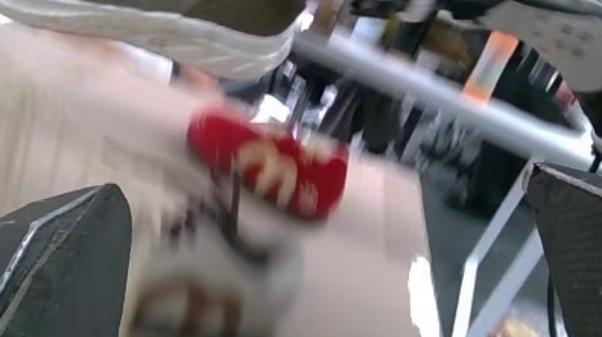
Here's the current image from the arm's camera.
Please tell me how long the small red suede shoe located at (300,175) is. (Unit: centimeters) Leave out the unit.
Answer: 14.8
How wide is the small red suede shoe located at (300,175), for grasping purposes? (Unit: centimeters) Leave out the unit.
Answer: 6.2
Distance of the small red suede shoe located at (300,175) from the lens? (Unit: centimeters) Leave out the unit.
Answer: 51.7
